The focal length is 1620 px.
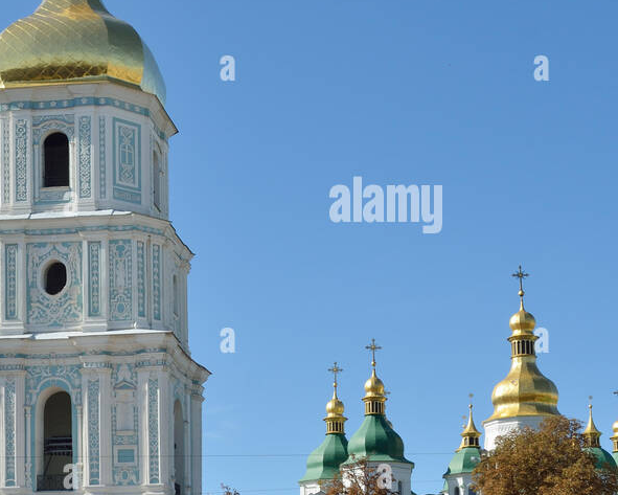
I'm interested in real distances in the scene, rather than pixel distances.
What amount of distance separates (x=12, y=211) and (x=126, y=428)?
444 inches

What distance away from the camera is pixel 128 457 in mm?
70035

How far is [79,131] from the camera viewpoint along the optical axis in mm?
73405

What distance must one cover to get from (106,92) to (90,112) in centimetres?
114

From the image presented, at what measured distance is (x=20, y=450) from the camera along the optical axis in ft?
231

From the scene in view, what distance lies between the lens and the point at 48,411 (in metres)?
74.4

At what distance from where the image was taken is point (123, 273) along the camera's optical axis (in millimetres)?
72027

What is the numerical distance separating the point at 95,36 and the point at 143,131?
4.84 m

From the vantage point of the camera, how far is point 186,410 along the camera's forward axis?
7608 cm

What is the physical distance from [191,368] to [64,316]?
25.0 ft

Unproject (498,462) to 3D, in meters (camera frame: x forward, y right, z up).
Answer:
(66.36, 7.79, -8.83)

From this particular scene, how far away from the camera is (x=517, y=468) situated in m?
65.8

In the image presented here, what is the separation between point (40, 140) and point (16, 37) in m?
5.10

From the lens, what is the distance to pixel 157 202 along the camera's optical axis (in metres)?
77.9

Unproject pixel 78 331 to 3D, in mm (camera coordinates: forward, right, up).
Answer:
(71292, -10034, -3656)

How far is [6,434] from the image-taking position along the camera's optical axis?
232 feet

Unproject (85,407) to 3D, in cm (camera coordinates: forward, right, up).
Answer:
(7026, -962, -689)

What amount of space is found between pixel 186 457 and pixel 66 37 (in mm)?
20150
